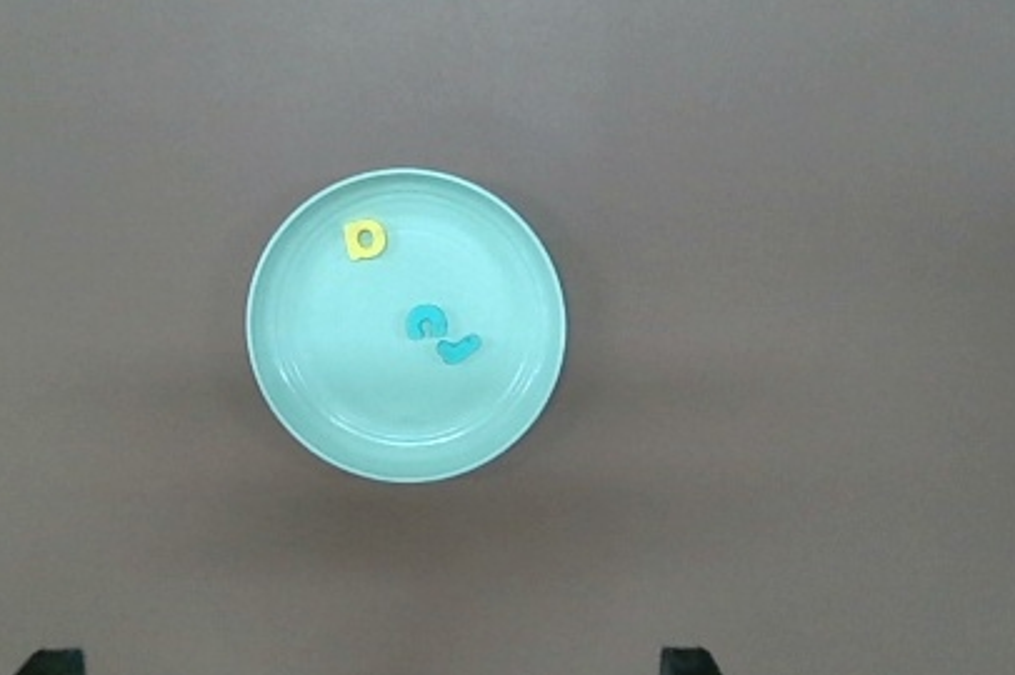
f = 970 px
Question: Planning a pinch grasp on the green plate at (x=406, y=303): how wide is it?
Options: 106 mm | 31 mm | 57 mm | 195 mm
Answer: 195 mm

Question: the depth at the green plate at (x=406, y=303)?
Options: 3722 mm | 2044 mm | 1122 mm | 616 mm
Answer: 616 mm

